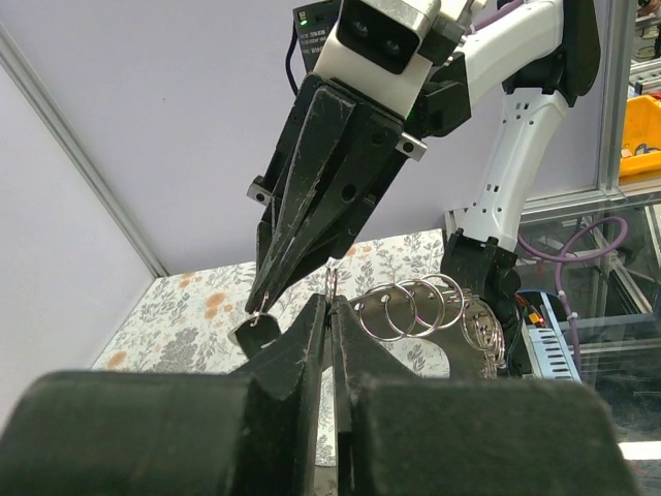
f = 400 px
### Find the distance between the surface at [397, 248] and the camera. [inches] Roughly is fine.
Around 31in.

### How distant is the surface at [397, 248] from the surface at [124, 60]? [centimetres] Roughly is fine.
Estimated: 63cm.

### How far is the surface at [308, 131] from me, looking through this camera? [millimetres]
Somewhere near 211mm.

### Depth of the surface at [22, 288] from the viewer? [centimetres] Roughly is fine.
Estimated at 72cm.

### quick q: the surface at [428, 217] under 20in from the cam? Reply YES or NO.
NO

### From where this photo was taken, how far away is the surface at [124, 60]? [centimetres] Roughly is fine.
I'd say 74cm.

